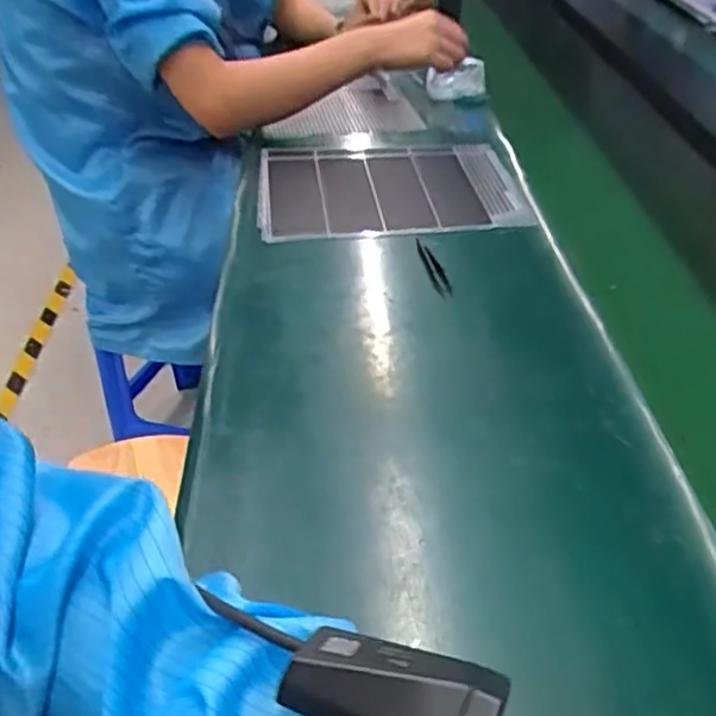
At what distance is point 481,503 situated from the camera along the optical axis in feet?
1.569

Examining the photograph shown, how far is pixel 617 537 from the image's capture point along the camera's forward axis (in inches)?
17.40

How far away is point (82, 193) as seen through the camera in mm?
1158

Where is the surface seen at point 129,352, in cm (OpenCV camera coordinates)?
(-39.7, 0.6, 136.4)

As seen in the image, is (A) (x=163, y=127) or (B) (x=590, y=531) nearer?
(B) (x=590, y=531)

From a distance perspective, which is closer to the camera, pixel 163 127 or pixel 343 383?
pixel 343 383

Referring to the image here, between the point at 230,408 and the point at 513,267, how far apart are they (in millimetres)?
331

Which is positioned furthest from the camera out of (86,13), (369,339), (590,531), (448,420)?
(86,13)

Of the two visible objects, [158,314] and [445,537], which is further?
[158,314]

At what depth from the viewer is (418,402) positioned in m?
0.582

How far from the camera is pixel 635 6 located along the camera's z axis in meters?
2.173

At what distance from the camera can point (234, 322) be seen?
67.9cm

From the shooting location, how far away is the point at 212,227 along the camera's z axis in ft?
3.885

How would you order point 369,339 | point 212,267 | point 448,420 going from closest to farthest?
point 448,420, point 369,339, point 212,267

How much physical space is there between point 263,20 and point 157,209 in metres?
0.534

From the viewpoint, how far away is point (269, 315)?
2.260ft

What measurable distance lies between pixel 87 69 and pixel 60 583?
0.984m

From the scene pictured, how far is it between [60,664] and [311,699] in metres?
0.106

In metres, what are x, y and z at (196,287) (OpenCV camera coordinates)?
(-0.239, -0.096, 1.190)

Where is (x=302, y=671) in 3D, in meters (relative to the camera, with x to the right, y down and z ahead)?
(-0.017, 0.099, 0.212)

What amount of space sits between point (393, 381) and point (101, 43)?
70.6cm

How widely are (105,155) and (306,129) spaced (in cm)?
31.5

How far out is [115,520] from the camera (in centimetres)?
28.5
